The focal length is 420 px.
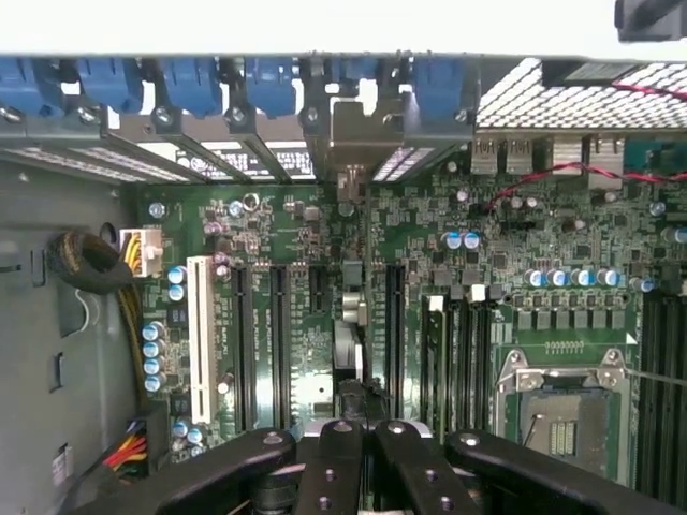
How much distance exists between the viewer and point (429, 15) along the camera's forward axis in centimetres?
7.4

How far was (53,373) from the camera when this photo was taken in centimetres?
16.7

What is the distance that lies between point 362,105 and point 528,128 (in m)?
0.108

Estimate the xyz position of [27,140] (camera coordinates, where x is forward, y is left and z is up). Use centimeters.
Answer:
(11.8, 8.9, 3.5)

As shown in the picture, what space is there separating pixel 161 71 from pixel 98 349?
0.144 meters

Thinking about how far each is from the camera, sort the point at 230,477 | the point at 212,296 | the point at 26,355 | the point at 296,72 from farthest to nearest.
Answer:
the point at 212,296
the point at 26,355
the point at 296,72
the point at 230,477

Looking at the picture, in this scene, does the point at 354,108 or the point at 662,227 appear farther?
the point at 662,227

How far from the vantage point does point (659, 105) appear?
0.154 m

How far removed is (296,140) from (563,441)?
22.1 cm

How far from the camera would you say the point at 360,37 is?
0.074 m

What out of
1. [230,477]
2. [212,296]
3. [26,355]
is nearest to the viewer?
[230,477]

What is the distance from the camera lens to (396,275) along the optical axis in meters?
0.222

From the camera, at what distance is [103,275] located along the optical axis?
172 mm

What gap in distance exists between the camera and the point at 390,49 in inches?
2.92

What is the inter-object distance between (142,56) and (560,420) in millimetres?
256

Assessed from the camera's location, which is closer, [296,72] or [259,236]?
[296,72]

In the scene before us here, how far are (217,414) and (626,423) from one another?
0.228m

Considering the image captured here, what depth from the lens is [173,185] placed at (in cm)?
22.2

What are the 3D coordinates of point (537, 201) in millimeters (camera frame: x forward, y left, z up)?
(226, -105, 33)

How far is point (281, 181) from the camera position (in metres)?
0.224

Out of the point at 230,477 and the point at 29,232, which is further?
the point at 29,232

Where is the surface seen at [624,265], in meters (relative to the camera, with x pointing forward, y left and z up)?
(0.231, -0.155, -0.002)

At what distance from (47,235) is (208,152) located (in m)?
0.076
